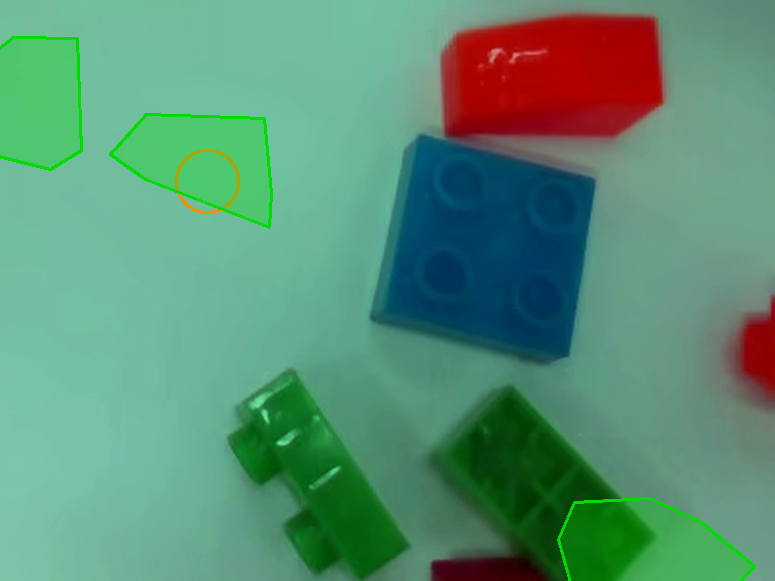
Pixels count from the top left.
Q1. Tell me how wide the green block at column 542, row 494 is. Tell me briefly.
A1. About 0.017 metres, judging by the image.

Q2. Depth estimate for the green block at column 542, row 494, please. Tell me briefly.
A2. Somewhere near 0.182 metres.

